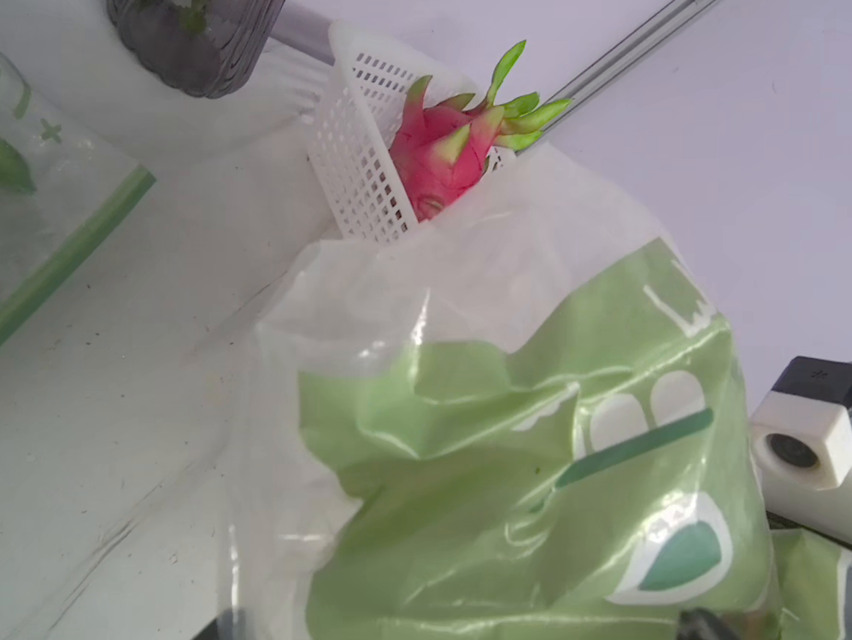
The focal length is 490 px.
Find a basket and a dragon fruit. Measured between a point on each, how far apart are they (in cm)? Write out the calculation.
Basket: pixel (378, 65), depth: about 45.9 cm
Dragon fruit: pixel (447, 136), depth: about 47.9 cm
Gap in the image plane: about 8.2 cm
Depth gap = 47.9 - 45.9 = 2.0 cm
Straight-line distance = sqrt(gap in the image plane^2 + depth gap^2) = sqrt(8.2^2 + 2.0^2) = 8.4 cm
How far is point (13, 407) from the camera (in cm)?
24.5
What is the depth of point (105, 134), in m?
0.329
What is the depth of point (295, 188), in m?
0.446
